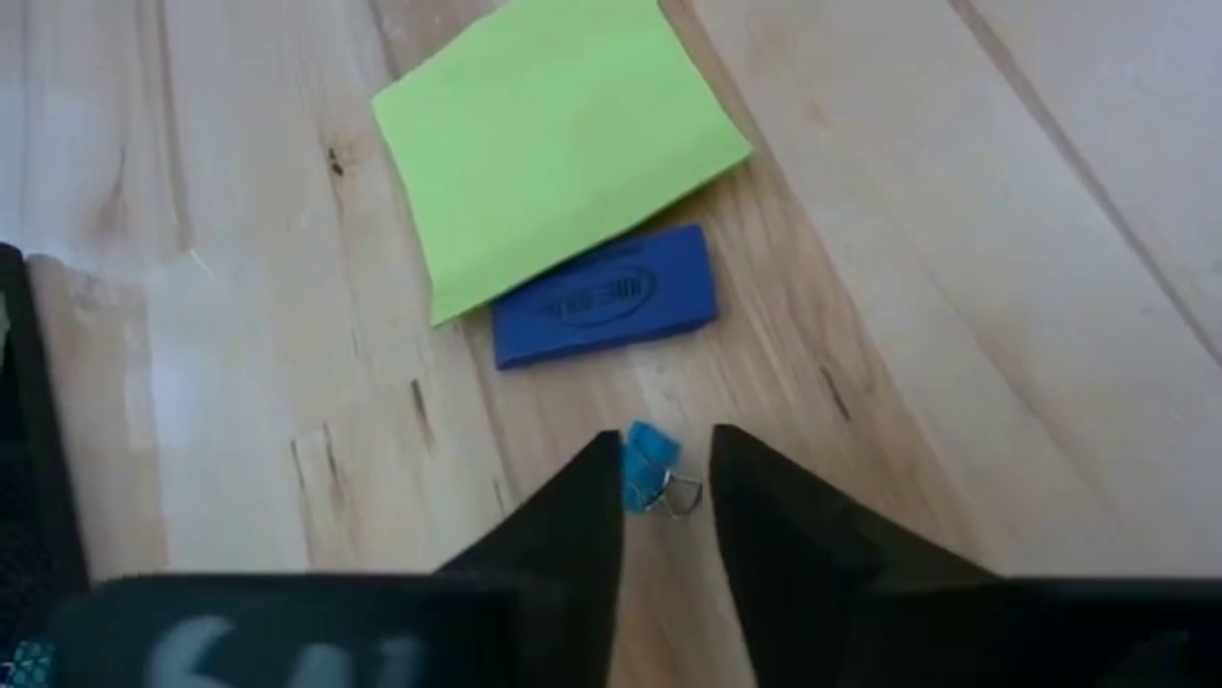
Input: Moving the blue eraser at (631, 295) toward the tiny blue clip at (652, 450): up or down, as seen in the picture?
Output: down
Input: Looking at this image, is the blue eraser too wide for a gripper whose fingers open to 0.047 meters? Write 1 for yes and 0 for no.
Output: 0
